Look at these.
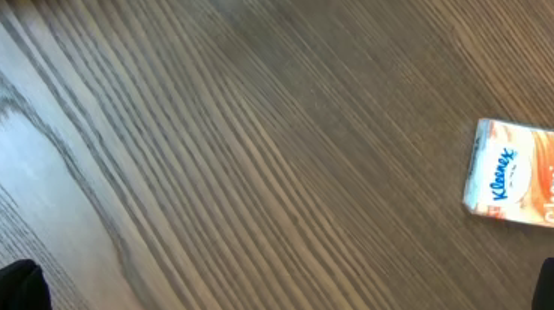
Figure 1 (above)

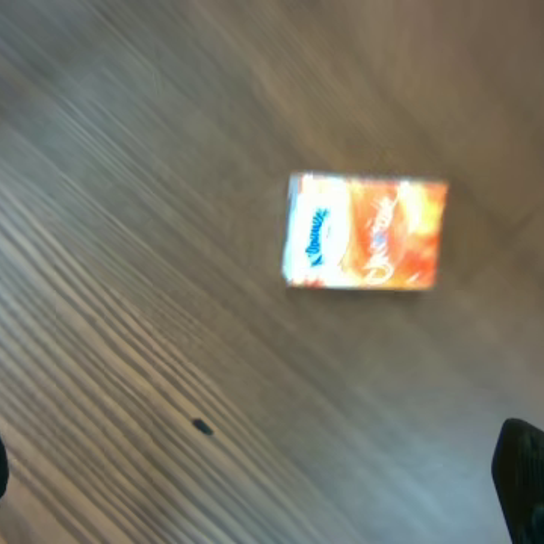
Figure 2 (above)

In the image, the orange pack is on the right.
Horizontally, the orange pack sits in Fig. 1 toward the right.
